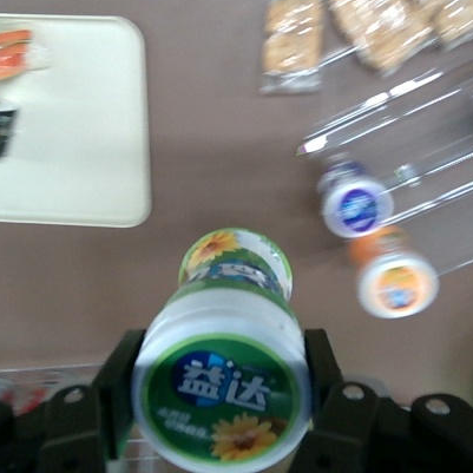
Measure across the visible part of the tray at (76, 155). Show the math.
True size ≈ 27.0 cm
Edge pixels: (9, 222), (16, 15)
Size in the image = √((16 − 9)² + (222 − 15)²) = 207 px
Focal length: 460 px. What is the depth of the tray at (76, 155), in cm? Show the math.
Depth = focal length × true size / size in the image = 460 × 27.0 / 207 = 60.0 cm
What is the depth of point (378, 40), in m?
0.499
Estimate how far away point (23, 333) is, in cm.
67.5
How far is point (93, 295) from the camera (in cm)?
65.1
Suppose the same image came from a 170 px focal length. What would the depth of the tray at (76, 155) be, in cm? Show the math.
Depth = focal length × true size / size in the image = 170 × 27.0 / 207 = 22.2 cm
